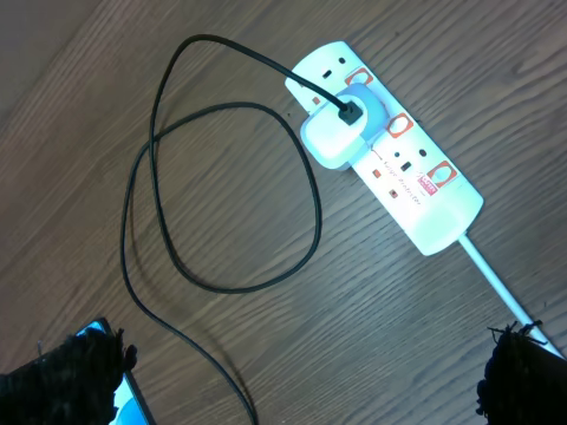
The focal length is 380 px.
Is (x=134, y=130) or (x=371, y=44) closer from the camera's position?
(x=371, y=44)

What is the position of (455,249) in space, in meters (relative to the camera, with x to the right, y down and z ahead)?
(0.148, 0.032, 0.319)

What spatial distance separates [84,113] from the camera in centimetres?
48.6

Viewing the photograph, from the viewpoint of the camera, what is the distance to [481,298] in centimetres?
31.2

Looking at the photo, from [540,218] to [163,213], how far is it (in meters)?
0.37

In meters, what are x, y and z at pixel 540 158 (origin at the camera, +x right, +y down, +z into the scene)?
(0.207, -0.043, 0.293)

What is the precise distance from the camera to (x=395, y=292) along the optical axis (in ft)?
1.11

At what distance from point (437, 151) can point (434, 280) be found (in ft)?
0.36

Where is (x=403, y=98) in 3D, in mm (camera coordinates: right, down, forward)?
(108, -102, 335)

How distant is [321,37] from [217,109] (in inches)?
5.09

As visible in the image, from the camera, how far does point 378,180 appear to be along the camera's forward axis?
32.0cm

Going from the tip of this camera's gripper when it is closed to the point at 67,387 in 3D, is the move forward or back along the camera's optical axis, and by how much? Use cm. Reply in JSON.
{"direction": "back", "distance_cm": 1.8}

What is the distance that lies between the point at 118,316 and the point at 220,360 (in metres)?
0.14

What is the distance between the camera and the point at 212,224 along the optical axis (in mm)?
415

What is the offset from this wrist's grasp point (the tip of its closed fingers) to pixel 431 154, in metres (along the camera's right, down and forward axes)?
(0.115, -0.082, 0.210)

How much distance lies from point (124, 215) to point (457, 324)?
0.37 meters

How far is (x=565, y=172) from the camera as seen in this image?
0.29m

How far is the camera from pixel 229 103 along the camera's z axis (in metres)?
0.40

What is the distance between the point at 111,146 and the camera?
0.47 metres

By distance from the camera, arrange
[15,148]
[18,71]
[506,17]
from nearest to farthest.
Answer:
[506,17] < [18,71] < [15,148]

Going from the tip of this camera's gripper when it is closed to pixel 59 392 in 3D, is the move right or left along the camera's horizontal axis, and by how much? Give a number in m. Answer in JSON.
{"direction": "left", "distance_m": 0.048}

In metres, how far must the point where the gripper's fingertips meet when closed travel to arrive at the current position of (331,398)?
0.31

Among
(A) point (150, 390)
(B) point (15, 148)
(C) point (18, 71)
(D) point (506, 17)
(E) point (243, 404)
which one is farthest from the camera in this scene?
(B) point (15, 148)

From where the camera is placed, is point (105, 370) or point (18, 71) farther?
point (18, 71)

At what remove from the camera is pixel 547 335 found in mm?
292

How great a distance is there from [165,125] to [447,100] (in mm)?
297
